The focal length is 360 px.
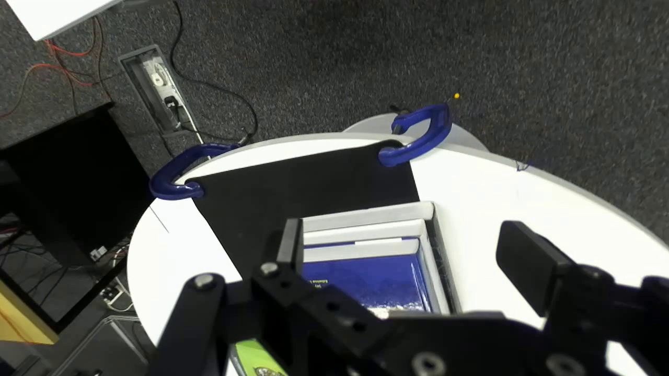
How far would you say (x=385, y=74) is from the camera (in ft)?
3.818

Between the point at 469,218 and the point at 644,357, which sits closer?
the point at 644,357

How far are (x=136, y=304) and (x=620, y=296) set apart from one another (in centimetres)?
98.5

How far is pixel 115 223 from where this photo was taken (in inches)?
59.76

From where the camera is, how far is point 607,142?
3.623 feet

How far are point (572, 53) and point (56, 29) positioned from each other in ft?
3.879

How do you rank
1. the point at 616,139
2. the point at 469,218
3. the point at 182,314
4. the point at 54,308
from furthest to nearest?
1. the point at 54,308
2. the point at 616,139
3. the point at 469,218
4. the point at 182,314

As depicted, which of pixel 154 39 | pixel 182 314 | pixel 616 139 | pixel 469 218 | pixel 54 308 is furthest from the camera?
pixel 54 308

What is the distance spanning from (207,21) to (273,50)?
0.250 metres

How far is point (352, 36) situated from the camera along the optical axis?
112.7 centimetres

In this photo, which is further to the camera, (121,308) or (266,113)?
(121,308)

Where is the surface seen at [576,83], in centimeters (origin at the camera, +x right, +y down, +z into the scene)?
(72.0, -30.2, 104.1)

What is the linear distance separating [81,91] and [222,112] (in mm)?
674

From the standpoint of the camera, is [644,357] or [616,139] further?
[616,139]

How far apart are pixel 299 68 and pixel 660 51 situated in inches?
40.26

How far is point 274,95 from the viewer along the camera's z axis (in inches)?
51.41

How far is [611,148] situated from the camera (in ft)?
3.637

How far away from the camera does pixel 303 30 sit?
1.155 meters

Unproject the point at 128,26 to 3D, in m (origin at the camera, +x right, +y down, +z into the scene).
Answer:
(-0.736, -0.590, 1.313)

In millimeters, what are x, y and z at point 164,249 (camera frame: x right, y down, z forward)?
(-332, 126, 724)

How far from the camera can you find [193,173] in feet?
1.921

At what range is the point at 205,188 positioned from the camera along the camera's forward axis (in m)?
0.594

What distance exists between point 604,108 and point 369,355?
1297 mm
